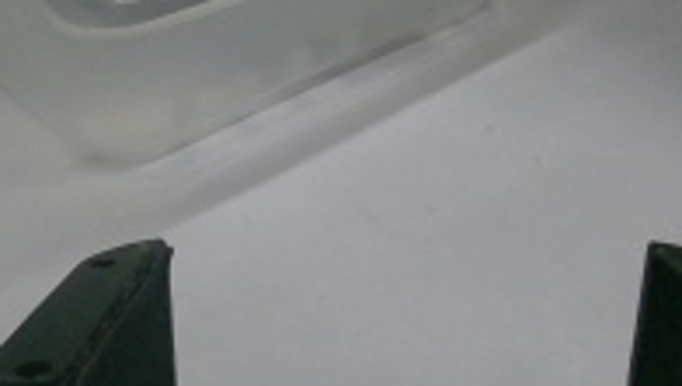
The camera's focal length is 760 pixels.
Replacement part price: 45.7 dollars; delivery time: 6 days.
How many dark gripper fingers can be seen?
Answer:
Two dark gripper fingers can be seen.
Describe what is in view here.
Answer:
A plain white surface fills most of the view, with part of a pale, translucent object with a rounded corner at the top left. Dark gripper fingers reach in at the bottom left and bottom right. The picture is a little blurry.
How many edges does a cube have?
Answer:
A cube has 12 edges.
Which is nearest the camera out of the spot at (158, 71) and the spot at (614, 151)?
Answer:
The spot at (158, 71)
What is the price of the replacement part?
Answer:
The replacement part costs 45.7 dollars.
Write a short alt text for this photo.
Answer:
Gripper over a white surface near a pale object
Between the translucent plastic tub at pixel (220, 19) and the white worktop at pixel (429, 182), how far is it?
Answer:
8.5 cm
